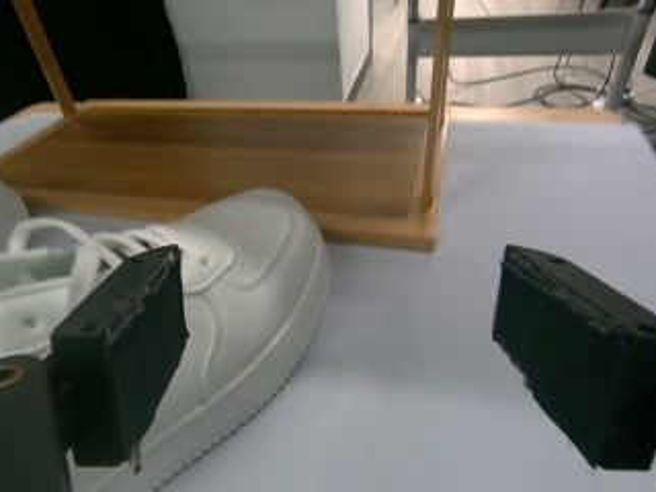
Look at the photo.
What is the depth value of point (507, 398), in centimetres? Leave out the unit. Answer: 22.5
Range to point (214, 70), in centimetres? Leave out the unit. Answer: 193.1
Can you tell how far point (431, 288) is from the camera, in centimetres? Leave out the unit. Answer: 28.5
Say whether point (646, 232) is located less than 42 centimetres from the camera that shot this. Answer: yes
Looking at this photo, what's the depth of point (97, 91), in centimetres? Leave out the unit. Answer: 152.2
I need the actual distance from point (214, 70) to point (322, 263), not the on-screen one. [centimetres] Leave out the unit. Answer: 191.0
